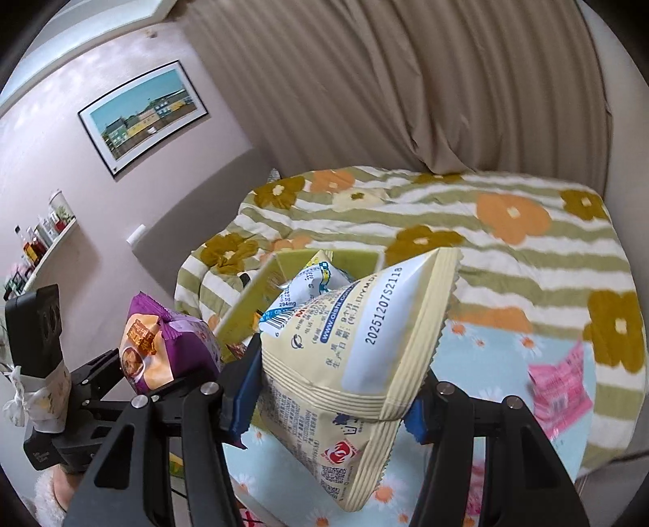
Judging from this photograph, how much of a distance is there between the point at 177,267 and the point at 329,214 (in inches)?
35.16

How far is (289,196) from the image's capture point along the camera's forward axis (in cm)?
129.4

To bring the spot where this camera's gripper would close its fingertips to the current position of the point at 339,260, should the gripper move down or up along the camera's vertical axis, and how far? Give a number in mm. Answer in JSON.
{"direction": "up", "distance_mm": 65}

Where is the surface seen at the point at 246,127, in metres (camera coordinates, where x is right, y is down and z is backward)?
(-0.570, -1.083, -1.516)

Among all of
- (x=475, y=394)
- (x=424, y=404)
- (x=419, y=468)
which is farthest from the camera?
(x=475, y=394)

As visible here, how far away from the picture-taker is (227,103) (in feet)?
4.56

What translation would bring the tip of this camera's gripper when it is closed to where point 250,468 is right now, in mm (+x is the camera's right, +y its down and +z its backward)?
(-136, 310, -205)

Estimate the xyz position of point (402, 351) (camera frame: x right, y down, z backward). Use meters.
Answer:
(0.024, 0.024, -0.073)

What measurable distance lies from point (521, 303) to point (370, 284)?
0.66m

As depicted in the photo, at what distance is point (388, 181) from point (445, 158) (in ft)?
1.06

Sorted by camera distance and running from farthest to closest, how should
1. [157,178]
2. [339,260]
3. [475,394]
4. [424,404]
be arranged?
[157,178] → [339,260] → [475,394] → [424,404]

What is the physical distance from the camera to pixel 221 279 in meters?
1.02

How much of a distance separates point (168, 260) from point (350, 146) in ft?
4.15

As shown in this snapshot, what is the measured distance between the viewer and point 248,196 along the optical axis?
52.72 inches

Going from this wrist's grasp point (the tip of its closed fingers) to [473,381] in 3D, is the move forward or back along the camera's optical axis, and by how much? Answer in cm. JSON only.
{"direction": "forward", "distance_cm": 17.0}

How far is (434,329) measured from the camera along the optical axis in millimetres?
72

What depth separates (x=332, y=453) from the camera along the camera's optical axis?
0.08m

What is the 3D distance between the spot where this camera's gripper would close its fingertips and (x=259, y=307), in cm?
38.9

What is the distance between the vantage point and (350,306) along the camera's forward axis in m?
0.09

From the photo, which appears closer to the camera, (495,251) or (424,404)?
(424,404)

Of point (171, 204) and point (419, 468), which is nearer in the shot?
point (419, 468)

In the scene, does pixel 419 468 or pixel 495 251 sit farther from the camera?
pixel 495 251

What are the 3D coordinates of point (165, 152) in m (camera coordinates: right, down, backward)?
(-0.957, -0.742, -1.132)

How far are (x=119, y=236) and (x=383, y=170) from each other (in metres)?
1.53

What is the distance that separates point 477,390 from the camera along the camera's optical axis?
28.7 centimetres

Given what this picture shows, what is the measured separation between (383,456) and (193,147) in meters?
1.72

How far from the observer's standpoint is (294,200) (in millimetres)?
1283
